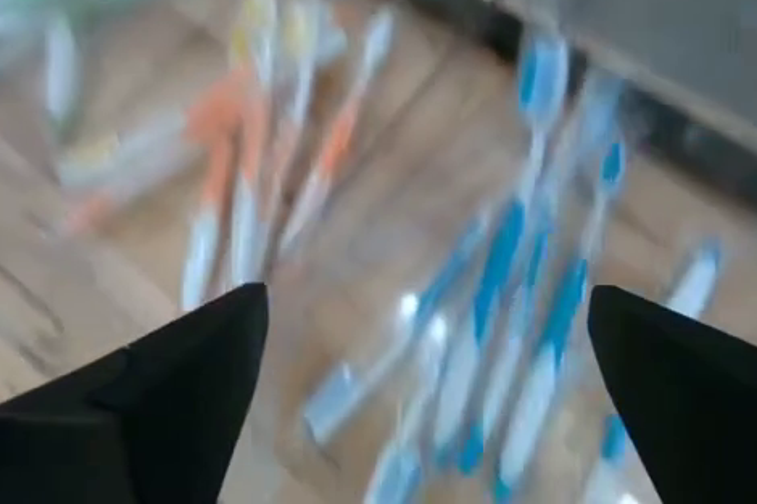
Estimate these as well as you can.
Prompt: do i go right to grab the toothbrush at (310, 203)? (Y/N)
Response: N

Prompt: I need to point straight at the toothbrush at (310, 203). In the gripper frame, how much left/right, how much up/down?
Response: In the tool frame, pointing the fingers straight at the toothbrush at (310, 203) calls for a shift of 4.7 cm left and 3.6 cm down.

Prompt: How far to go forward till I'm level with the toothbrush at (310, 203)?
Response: Depth-wise, along the approach, the toothbrush at (310, 203) lies in front of the fingers by 16.8 cm.

